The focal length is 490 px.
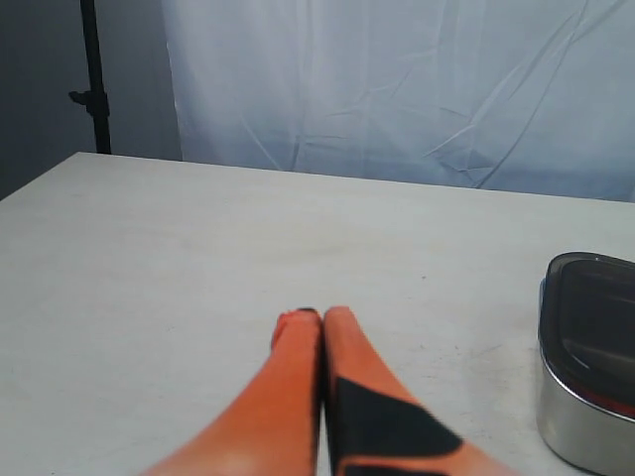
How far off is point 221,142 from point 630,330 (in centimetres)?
60.5

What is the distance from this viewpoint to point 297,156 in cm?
77.2

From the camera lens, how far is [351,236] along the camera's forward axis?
54.0 centimetres

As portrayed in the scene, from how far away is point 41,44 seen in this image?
81.0cm

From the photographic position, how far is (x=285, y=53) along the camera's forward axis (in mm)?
694

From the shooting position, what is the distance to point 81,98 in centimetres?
74.9

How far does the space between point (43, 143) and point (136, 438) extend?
0.76m

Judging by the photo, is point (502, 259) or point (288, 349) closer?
point (288, 349)

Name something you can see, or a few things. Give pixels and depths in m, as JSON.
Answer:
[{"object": "clamp", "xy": [94, 89], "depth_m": 0.740}, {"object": "dark grey wall", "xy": [39, 100], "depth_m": 0.861}]

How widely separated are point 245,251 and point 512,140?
1.457ft

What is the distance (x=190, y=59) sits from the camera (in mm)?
716

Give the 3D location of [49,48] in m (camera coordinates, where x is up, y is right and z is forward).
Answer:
(0.275, -0.438, 0.811)

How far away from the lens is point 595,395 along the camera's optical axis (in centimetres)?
27.3

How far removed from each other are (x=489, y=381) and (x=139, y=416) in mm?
251

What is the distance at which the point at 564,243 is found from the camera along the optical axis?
553 mm

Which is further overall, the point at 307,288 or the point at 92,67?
the point at 92,67

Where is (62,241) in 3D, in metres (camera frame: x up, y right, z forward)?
(-0.027, -0.260, 0.504)

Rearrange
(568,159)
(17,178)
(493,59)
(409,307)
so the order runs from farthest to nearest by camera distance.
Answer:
(17,178), (568,159), (493,59), (409,307)
